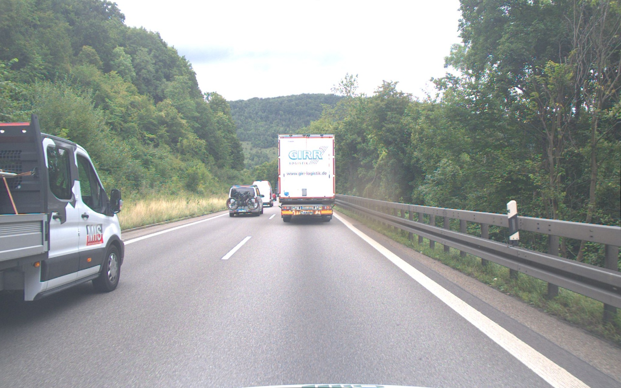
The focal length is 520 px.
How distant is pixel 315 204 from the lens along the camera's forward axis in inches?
1044

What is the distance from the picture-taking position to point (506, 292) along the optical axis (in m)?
8.00

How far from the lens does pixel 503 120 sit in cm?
2259

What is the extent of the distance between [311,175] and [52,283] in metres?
17.2

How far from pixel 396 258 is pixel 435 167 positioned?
22101 mm

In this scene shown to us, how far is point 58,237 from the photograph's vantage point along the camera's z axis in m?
6.21

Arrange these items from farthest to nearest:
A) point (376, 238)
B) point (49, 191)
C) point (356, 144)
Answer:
point (356, 144) → point (376, 238) → point (49, 191)

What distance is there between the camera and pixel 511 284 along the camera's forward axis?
8419mm

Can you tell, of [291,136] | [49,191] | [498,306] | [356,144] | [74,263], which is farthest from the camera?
[356,144]

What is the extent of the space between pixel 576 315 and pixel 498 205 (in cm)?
2176

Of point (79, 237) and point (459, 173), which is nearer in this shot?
point (79, 237)

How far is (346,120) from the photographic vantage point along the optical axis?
67891mm

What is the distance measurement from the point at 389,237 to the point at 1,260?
1402 cm

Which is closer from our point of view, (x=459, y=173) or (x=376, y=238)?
(x=376, y=238)

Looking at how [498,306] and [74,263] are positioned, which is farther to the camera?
[498,306]

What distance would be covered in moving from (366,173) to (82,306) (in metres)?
53.6

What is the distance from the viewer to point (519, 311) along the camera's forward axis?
6.71 m

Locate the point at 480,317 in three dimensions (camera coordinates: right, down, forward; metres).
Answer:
(2.02, 1.47, 6.39)

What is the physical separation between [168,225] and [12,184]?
19.0 m

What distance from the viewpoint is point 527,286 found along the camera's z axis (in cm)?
800

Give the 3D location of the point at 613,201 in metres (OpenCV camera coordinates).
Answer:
(9.74, 0.32, 17.09)

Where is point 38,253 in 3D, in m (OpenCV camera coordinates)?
(-3.03, 0.65, 5.71)

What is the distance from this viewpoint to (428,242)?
583 inches
